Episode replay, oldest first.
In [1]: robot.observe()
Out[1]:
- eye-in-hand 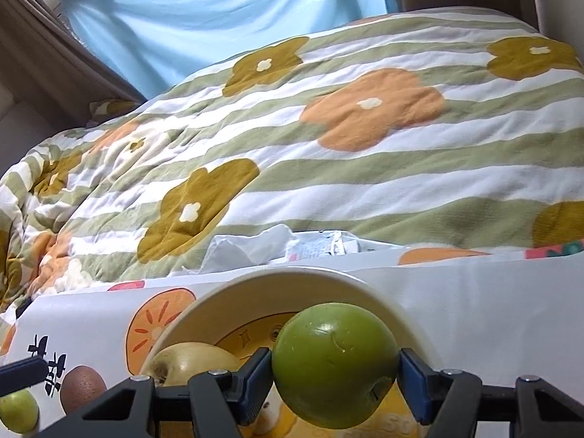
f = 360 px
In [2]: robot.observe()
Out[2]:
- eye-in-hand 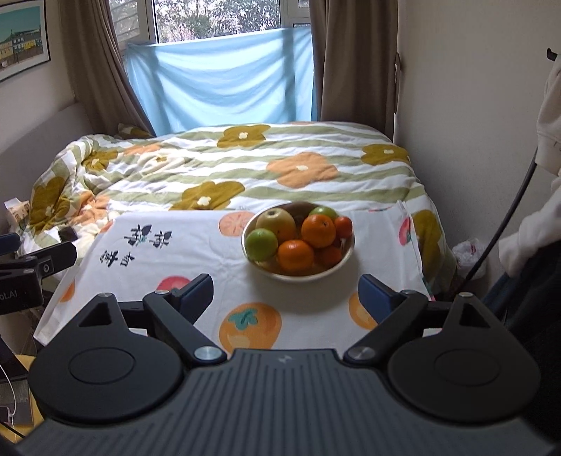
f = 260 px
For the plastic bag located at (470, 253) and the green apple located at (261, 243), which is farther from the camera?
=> plastic bag
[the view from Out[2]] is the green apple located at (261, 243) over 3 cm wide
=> yes
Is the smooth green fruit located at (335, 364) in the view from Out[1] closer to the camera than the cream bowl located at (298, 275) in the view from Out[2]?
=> yes
